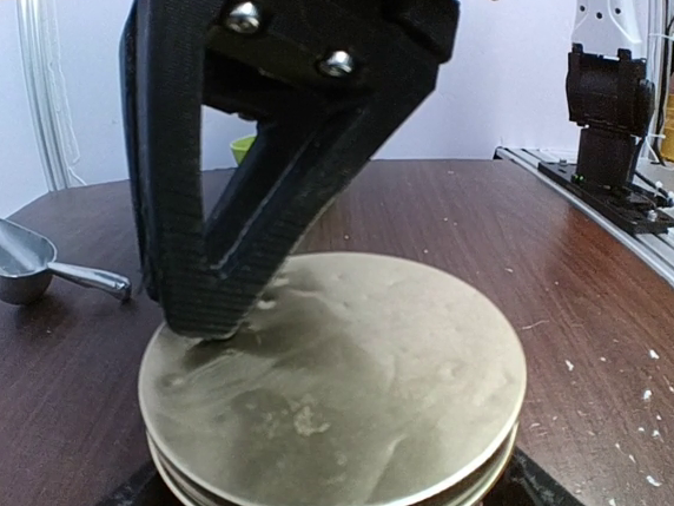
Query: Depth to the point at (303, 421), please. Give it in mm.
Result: 64 mm
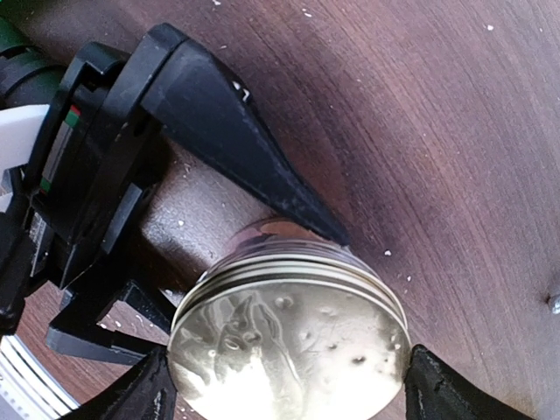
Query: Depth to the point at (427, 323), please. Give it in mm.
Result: 159 mm
